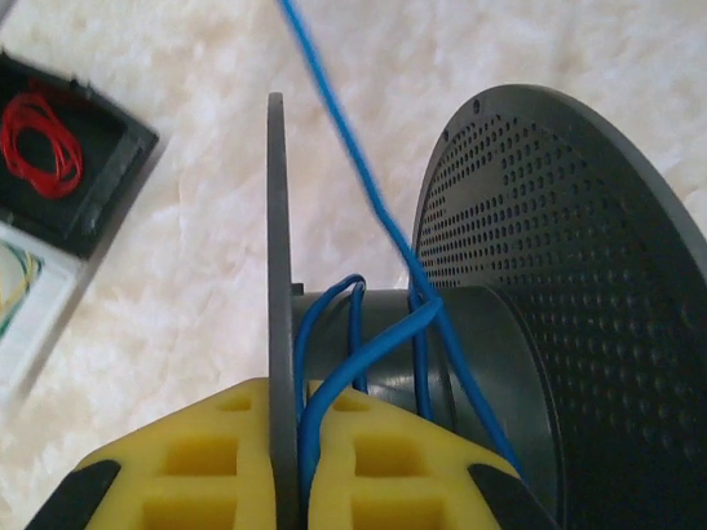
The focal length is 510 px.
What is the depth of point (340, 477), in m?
0.062
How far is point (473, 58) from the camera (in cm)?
43.7
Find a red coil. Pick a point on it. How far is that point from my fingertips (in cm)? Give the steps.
Where the fingertips would meet: at (294, 409), depth ~ 9.4 cm
Red coil: at (27, 110), depth ~ 46.5 cm
Forward = object depth - fingertip depth = 46.5 - 9.4 = 37.1 cm
Right of the fingertips ~ -24.2 cm
Down from the fingertips ~ -13.9 cm
Total distance = sqrt(forward**2 + right**2 + down**2) = sqrt(37.1**2 + (-24.2)**2 + (-13.9)**2) = 46.4 cm
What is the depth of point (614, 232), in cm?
10.4
